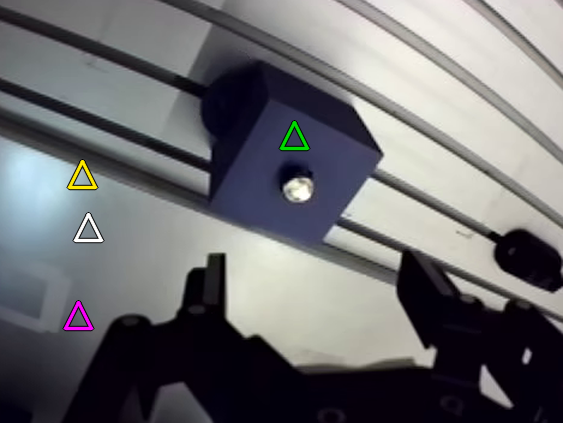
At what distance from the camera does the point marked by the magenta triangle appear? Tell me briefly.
Estimated at 0.39 m.
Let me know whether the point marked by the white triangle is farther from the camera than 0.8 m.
no
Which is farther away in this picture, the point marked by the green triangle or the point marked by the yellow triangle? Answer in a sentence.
I think the point marked by the yellow triangle.
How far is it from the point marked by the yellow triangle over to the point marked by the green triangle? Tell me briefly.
0.16 m or so.
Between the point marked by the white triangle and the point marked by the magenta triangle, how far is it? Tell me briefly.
roughly 0.11 m
